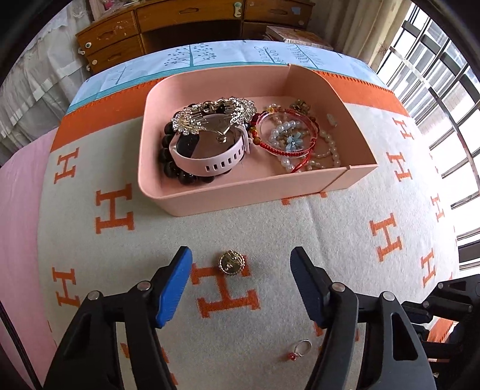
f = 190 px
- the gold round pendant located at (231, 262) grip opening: 1.9cm
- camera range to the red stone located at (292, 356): 11.0cm
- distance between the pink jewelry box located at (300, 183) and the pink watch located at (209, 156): 6.5cm
